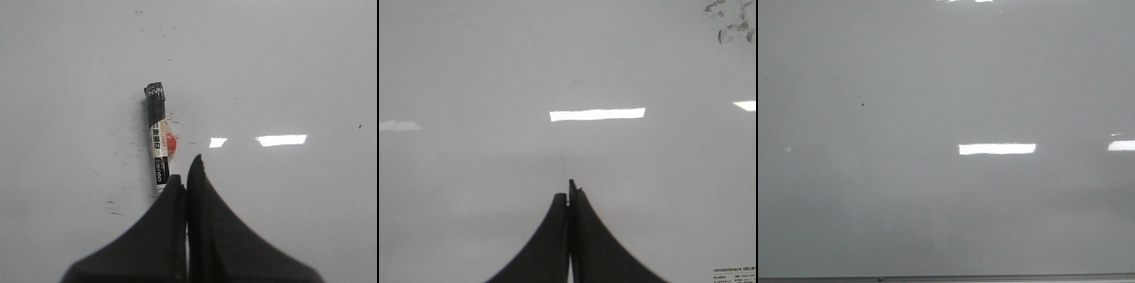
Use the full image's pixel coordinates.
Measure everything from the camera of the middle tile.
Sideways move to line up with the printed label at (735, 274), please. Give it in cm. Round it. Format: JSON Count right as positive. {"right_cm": 17}
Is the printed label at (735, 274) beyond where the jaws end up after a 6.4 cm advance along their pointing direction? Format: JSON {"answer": true}
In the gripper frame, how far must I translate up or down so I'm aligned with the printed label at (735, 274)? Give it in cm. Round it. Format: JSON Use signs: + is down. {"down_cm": 16}
